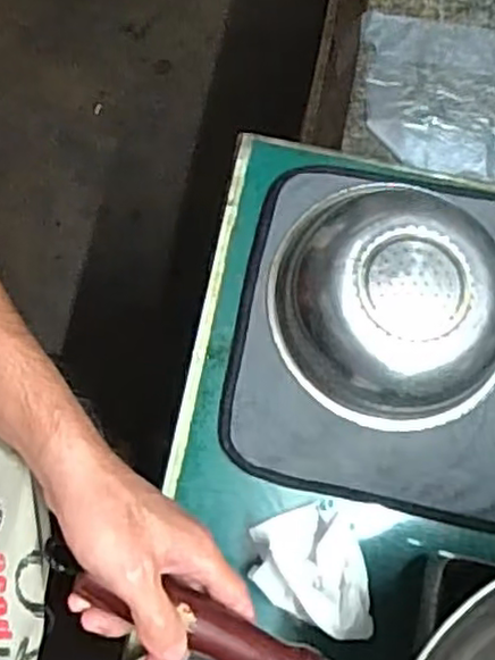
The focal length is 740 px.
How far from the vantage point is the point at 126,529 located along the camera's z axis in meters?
0.406

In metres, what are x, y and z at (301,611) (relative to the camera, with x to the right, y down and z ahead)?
(0.041, 0.217, 0.607)

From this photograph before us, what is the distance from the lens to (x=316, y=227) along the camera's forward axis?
2.228 feet

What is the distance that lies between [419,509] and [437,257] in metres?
0.212

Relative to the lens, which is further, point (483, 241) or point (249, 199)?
point (249, 199)

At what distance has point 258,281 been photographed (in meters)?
0.683

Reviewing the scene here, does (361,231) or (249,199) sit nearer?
(361,231)

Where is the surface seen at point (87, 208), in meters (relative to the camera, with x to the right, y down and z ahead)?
(-0.342, -0.260, 1.563)

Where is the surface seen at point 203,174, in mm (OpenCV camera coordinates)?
(-94, -338, 1592)

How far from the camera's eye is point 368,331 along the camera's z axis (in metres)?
0.613

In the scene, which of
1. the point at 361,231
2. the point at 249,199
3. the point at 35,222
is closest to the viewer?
the point at 361,231

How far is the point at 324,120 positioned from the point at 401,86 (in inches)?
9.92

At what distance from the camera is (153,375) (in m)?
1.509

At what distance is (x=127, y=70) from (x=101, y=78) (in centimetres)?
6.4

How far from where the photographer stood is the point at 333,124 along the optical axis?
99.9cm

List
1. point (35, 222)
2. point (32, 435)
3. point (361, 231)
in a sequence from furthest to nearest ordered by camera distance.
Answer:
point (35, 222) > point (361, 231) > point (32, 435)

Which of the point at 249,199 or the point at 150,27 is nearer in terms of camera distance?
the point at 249,199

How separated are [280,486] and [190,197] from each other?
39.83 inches

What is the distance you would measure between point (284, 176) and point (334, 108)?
32.9 centimetres

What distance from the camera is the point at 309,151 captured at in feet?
2.326

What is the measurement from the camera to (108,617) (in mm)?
435

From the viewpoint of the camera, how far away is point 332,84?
0.958m

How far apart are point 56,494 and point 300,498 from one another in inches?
11.21
